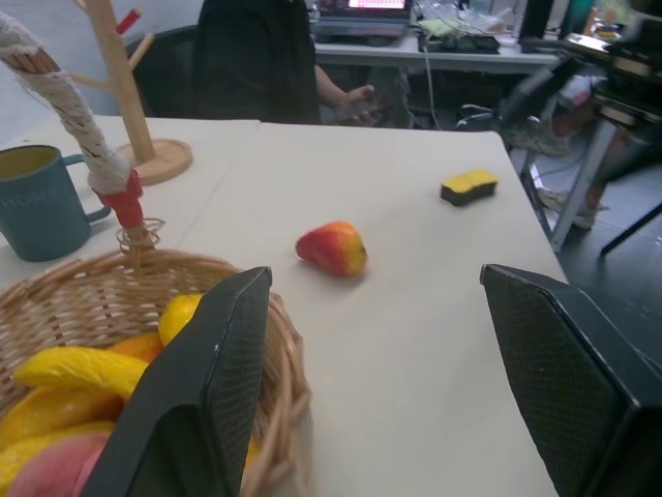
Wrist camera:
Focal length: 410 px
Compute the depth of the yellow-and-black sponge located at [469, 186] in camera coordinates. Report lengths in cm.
51.6 centimetres
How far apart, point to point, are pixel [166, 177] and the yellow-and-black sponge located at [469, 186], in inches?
17.0 inches
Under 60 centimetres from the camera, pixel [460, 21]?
no
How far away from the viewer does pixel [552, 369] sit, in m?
0.071 metres
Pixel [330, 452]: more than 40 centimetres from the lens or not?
no
